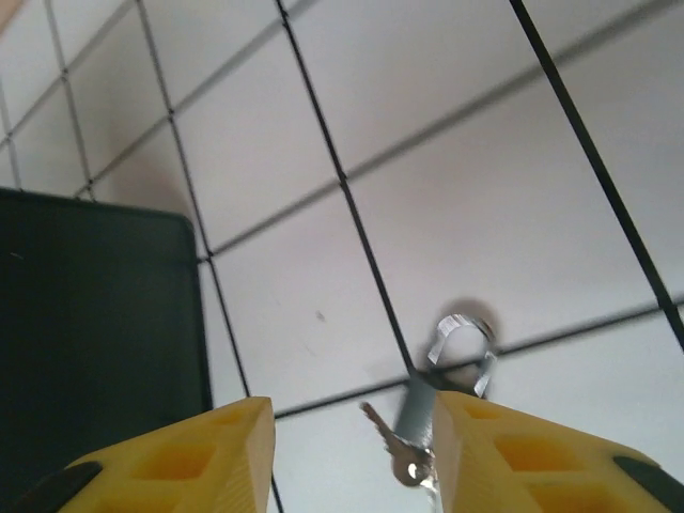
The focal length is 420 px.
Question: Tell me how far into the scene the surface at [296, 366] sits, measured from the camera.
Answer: Around 8.7 inches.

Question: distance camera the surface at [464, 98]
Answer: 7.1 inches, roughly.

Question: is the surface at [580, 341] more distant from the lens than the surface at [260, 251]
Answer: no

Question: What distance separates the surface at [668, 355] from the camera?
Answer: I'd estimate 5.7 inches.

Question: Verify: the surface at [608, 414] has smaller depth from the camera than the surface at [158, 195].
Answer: yes

